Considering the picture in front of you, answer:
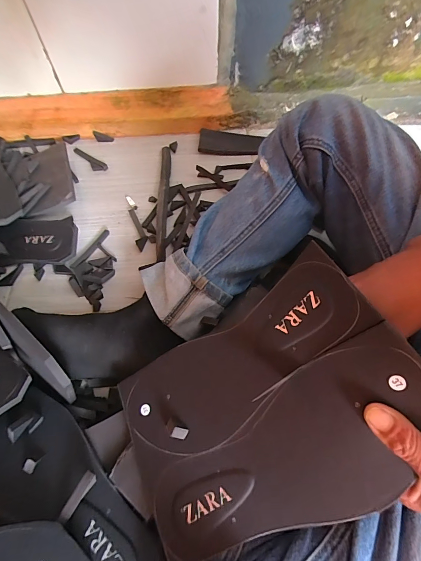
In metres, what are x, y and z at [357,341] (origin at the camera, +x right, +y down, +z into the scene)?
(0.111, 0.046, 0.238)

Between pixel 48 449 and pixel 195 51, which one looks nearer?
pixel 48 449

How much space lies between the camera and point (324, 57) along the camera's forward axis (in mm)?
601

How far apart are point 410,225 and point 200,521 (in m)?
0.36

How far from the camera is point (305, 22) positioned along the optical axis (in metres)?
0.55

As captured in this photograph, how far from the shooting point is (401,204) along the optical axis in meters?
0.36

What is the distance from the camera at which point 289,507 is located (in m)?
0.24

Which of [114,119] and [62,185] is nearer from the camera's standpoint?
[62,185]

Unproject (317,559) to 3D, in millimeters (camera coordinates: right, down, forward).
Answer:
(79, 206, 232)

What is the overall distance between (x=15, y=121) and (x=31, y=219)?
10.13 inches

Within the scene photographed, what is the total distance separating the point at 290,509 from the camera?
0.24 meters

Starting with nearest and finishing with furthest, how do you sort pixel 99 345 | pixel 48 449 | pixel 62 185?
1. pixel 48 449
2. pixel 99 345
3. pixel 62 185

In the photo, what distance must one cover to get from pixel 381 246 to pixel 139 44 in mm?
621

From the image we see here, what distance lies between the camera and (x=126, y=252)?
51.0cm

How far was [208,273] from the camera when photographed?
0.39 metres

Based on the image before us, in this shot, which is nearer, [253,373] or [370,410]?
[370,410]

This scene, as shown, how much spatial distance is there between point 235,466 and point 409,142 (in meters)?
0.40

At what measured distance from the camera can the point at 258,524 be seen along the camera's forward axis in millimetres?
244

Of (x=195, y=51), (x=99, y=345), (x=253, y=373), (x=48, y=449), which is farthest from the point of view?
(x=195, y=51)

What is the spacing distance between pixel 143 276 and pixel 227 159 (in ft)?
1.04

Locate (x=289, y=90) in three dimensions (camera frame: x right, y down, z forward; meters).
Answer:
(0.163, -0.393, 0.649)

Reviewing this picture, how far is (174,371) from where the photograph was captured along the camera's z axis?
0.32 meters

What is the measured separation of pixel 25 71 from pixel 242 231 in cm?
52.1
